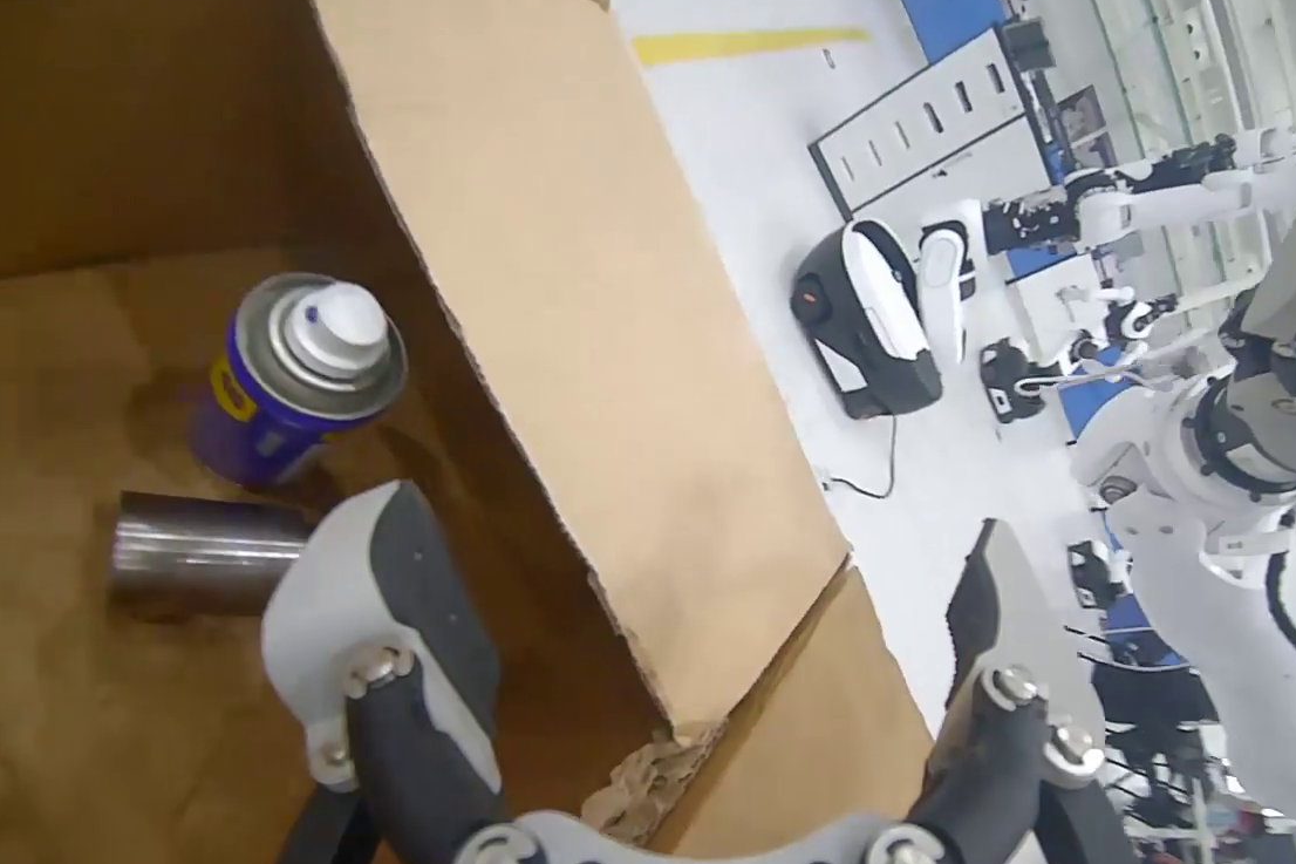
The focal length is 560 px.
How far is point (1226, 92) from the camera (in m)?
4.886
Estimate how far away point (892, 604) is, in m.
2.137
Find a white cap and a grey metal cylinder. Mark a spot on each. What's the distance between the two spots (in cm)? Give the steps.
White cap: pixel (340, 326), depth ≈ 16.4 cm
Grey metal cylinder: pixel (199, 567), depth ≈ 17.3 cm
Offset in the image plane ≈ 9.2 cm
Depth offset = 17.3 − 16.4 = 0.9 cm
Straight-line distance = √(offset in the image plane² + depth offset²) = √(9.2² + 0.9²) = 9.2 cm
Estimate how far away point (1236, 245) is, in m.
5.468
